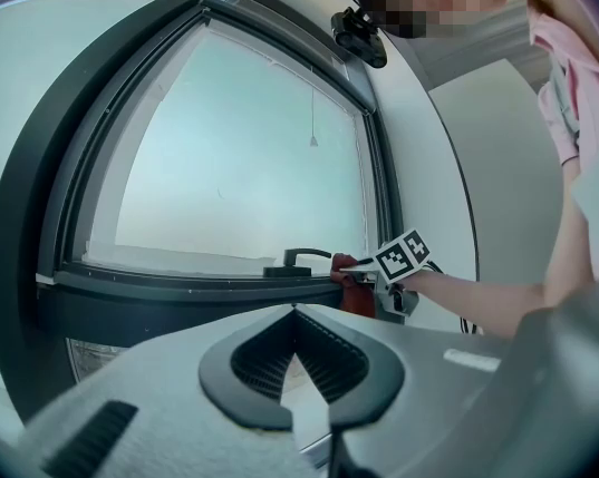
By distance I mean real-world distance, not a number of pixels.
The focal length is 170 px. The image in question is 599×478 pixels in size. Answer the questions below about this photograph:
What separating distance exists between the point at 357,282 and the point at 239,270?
25.8 centimetres

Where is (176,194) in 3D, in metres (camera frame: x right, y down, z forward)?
(-0.226, -0.080, 0.260)

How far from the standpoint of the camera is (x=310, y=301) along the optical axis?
1.125ft

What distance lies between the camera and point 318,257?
0.46 metres

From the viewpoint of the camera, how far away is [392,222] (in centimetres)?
60.6

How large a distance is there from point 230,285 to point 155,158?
0.28 metres

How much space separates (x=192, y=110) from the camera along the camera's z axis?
272mm

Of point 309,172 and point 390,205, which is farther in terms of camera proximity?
point 390,205

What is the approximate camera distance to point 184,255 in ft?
0.87

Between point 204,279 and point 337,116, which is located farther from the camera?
point 337,116

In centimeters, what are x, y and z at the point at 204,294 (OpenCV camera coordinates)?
(-13.0, 8.0, 21.0)

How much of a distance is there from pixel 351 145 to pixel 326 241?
0.47 metres

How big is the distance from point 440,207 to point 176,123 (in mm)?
843

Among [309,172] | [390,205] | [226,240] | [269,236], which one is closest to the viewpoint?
[226,240]

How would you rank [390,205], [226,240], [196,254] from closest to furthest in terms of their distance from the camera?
[196,254]
[226,240]
[390,205]

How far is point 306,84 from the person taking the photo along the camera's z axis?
0.52 metres

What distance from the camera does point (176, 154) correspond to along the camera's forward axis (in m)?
0.26

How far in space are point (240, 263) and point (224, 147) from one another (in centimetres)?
25.7

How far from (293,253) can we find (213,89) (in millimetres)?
459

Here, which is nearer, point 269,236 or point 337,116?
point 269,236

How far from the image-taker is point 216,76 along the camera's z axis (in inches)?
11.91

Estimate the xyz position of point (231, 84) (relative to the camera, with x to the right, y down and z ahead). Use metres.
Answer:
(-0.181, -0.420, 0.329)

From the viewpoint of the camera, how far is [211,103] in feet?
0.98
